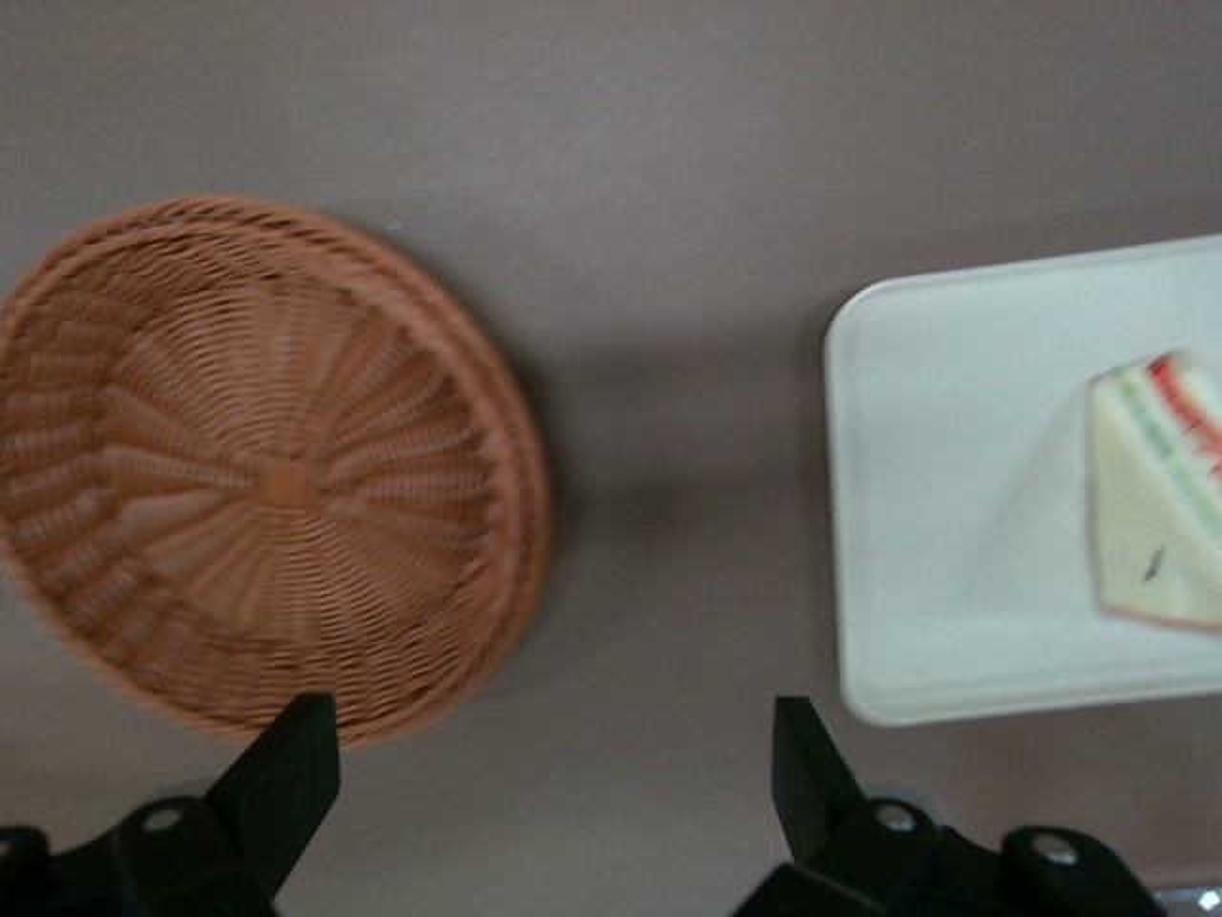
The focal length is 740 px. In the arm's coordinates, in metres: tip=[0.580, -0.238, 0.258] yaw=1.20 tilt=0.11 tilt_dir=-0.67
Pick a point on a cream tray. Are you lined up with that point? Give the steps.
Cream tray: at (936, 497)
Going straight down, the gripper lands at: (605, 438)
Offset right in the picture ≈ 0.187 m
Offset up in the picture ≈ -0.036 m
Picture right, in the arm's axes = (cos(yaw), sin(yaw)) = (cos(1.20), sin(1.20)) = (0.362, 0.932)
Picture up, in the arm's axes = (-sin(yaw), cos(yaw)) = (-0.932, 0.362)
Move = offset right × picture right + offset up × picture up = 0.187 × (0.362, 0.932) + (-0.036) × (-0.932, 0.362) = (0.101, 0.161) m
New position = tip + move = (0.580, -0.238) + (0.101, 0.161) = (0.681, -0.077) m
Distance to move = √(0.101² + 0.161²) = 0.190 m
Lined up (within 0.02 m)? 0.190 ≥ 0.02, so no
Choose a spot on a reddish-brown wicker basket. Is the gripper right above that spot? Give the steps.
Reddish-brown wicker basket: at (251, 480)
Going straight down, the gripper lands at: (605, 438)
Offset right in the picture ≈ -0.199 m
Offset up in the picture ≈ -0.021 m
Picture right, in the arm's axes = (cos(yaw), sin(yaw)) = (cos(1.20), sin(1.20)) = (0.362, 0.932)
Picture up, in the arm's axes = (-sin(yaw), cos(yaw)) = (-0.932, 0.362)
Move = offset right × picture right + offset up × picture up = -0.199 × (0.362, 0.932) + (-0.021) × (-0.932, 0.362) = (-0.052, -0.193) m
New position = tip + move = (0.580, -0.238) + (-0.052, -0.193) = (0.528, -0.431) m
Distance to move = √((-0.052)² + (-0.193)²) = 0.200 m
Lined up (within 0.02 m)? 0.200 ≥ 0.02, so no
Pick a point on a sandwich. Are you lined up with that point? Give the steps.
Sandwich: at (1159, 491)
Going straight down, the gripper lands at: (605, 438)
Offset right in the picture ≈ 0.310 m
Offset up in the picture ≈ -0.033 m
Picture right, in the arm's axes = (cos(yaw), sin(yaw)) = (cos(1.20), sin(1.20)) = (0.362, 0.932)
Picture up, in the arm's axes = (-sin(yaw), cos(yaw)) = (-0.932, 0.362)
Move = offset right × picture right + offset up × picture up = 0.310 × (0.362, 0.932) + (-0.033) × (-0.932, 0.362) = (0.143, 0.277) m
New position = tip + move = (0.580, -0.238) + (0.143, 0.277) = (0.723, 0.039) m
Distance to move = √(0.143² + 0.277²) = 0.312 m
Lined up (within 0.02 m)? 0.312 ≥ 0.02, so no
